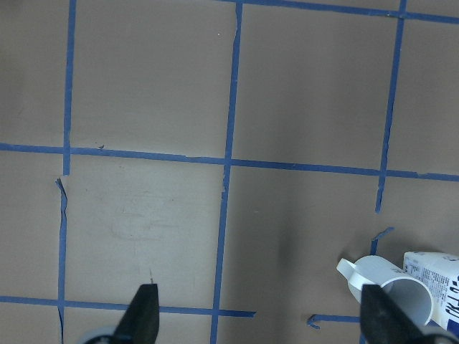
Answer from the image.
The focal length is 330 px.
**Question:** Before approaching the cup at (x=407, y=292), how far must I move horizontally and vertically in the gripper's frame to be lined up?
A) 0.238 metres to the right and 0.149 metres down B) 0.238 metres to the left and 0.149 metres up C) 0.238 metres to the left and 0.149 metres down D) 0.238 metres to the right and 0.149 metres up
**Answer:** A

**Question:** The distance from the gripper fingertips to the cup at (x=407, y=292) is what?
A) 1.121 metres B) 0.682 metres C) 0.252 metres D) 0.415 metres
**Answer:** D

